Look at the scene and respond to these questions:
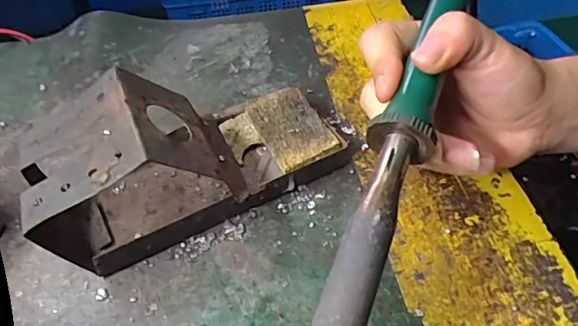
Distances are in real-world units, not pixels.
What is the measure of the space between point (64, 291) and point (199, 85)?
0.605ft

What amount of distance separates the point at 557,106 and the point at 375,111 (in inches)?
4.01

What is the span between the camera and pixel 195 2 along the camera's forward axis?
146.9cm

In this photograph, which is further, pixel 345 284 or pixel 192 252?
pixel 192 252

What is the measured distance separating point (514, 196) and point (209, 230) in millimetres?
180

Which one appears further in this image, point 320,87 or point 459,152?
point 320,87

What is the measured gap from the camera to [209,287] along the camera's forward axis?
26.0 cm

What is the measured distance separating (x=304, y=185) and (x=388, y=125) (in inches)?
3.53

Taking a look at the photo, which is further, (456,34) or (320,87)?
(320,87)

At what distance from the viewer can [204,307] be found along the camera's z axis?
9.92 inches

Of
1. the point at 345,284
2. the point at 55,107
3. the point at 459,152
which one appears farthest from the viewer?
the point at 55,107

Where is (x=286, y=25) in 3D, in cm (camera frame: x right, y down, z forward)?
(-0.2, -12.2, 44.0)

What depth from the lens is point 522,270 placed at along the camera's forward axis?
0.26m

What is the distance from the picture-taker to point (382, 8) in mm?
449

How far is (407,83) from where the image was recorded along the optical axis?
24.6 centimetres

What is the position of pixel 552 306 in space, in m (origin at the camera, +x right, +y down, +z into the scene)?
(0.129, 0.070, 0.244)

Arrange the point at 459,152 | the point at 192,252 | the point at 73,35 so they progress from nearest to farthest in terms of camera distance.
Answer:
the point at 459,152, the point at 192,252, the point at 73,35

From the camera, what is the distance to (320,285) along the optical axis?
0.849 ft

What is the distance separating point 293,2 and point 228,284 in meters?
1.36

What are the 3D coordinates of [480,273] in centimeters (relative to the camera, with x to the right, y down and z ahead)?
(10.0, 5.8, 25.9)

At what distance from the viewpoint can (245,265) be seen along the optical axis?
0.27 meters

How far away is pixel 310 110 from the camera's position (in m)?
0.33

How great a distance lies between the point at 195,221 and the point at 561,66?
0.757 ft
